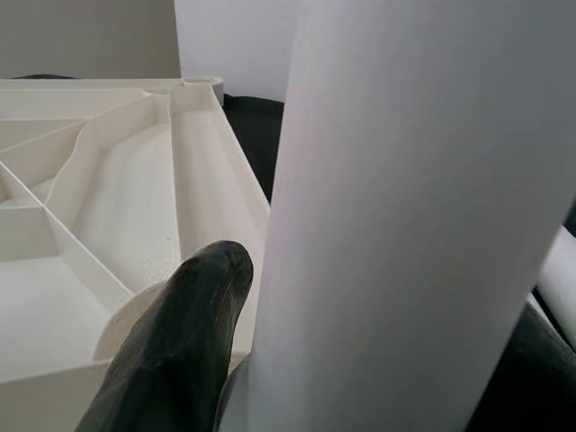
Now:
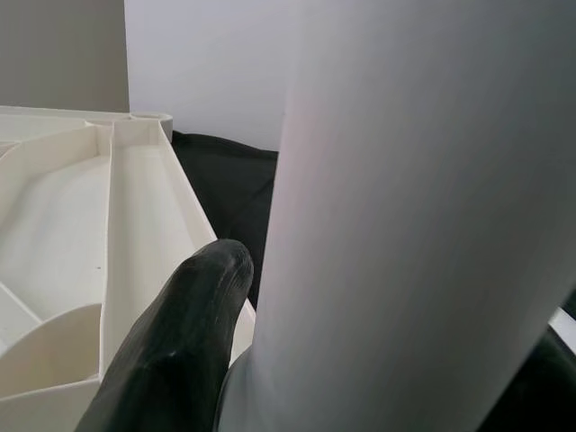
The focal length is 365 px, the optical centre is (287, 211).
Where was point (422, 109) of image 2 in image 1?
[441, 221]
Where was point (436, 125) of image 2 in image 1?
[453, 236]
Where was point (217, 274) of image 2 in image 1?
on the gripper
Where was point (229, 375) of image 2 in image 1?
on the gripper
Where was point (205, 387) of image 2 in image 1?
on the gripper
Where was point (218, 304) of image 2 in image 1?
on the gripper
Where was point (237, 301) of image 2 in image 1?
on the gripper
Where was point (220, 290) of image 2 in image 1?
on the gripper
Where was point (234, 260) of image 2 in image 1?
on the gripper
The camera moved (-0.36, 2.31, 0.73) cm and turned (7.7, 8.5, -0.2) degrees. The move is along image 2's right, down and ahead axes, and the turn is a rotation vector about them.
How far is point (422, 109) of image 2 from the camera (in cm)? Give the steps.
Match in image 1: (441, 221)
Lens distortion: small
Corrected for the turn = (441, 221) rotated by (-7.7, -8.5, 0.2) degrees = (382, 269)
Shift in y = 269 - 109 = 160 px
Pixels from centre = 269 - 211 = 58 px
Depth = (focal length * move down - pixels from centre * move ahead) / shift = (365 * 2.31 - 58 * 0.73) / 160 = (843.15 - 42.34) / 160 = 800.81 / 160 = 5.0 cm
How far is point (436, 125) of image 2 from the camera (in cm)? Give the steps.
Match in image 1: (453, 236)
Lens distortion: small
Corrected for the turn = (453, 236) rotated by (-7.7, -8.5, 0.2) degrees = (393, 284)
Shift in y = 284 - 125 = 159 px
Pixels from centre = 284 - 211 = 73 px
Depth = (focal length * move down - pixels from centre * move ahead) / shift = (365 * 2.31 - 73 * 0.73) / 159 = (843.15 - 53.29) / 159 = 789.86 / 159 = 5.0 cm
